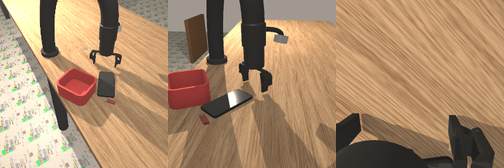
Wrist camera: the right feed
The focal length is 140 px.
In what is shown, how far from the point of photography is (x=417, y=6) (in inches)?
4.91

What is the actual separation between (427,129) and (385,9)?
128mm

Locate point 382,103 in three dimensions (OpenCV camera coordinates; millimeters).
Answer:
(-39, 20, 150)

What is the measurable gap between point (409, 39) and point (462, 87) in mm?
70

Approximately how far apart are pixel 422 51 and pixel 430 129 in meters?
0.086

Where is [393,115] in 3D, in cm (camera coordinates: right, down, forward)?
(-2.9, 3.4, 15.3)

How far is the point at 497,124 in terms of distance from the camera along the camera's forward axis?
0.148 meters

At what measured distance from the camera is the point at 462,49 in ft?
0.430

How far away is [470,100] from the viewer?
143 millimetres

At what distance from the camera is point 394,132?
158 millimetres

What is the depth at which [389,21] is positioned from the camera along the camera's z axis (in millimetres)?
130

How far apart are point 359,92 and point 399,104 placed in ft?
0.140

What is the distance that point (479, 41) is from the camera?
0.128 metres

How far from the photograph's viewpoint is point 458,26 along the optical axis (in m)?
0.126

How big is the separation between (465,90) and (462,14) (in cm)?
7.3

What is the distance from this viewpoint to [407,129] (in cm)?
15.7

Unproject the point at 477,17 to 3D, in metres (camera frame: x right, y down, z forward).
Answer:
(0.053, -0.061, 0.123)
